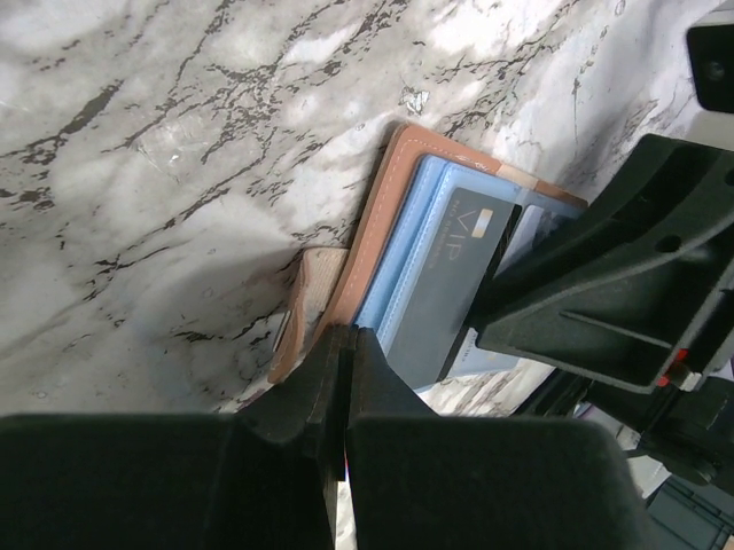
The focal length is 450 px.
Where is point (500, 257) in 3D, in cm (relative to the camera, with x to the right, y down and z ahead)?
(5.5, -1.0, 19.0)

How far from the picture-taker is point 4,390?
0.09 metres

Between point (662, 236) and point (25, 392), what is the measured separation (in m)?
0.20

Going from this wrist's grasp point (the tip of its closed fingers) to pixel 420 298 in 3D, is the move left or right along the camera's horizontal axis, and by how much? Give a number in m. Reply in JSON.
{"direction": "right", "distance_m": 0.025}

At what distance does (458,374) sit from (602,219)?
96 millimetres

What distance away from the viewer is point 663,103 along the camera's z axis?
27.0cm

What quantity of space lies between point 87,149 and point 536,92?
0.15 m

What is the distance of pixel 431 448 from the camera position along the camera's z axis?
32 mm

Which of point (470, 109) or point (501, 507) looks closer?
point (501, 507)

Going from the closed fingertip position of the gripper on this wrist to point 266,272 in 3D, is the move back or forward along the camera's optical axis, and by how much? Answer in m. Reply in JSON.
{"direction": "back", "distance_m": 0.025}

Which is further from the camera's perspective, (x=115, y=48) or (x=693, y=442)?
(x=693, y=442)

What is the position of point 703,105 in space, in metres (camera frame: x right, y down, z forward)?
(0.157, -0.082, 0.209)

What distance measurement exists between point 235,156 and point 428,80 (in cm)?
6.4

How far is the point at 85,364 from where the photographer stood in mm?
101

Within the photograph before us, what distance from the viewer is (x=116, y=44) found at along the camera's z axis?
7.8 centimetres

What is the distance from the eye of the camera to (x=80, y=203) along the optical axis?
86 millimetres

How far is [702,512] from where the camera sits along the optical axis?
208.1 centimetres

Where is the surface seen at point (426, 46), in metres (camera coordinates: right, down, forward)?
(0.015, -0.066, 0.125)

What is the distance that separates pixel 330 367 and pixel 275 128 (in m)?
0.06

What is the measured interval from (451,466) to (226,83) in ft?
0.30

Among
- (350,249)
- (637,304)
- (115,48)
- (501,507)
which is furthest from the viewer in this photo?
(637,304)

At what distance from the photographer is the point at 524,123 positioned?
17.6cm

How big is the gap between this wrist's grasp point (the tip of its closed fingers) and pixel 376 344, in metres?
0.03

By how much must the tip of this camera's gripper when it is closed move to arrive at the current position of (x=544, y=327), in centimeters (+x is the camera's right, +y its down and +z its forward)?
(7.8, 0.0, 3.5)

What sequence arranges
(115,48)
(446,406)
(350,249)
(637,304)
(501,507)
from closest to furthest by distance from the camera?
(501,507), (115,48), (350,249), (637,304), (446,406)

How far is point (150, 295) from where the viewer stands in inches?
4.08

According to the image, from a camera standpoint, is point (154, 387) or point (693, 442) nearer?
point (154, 387)
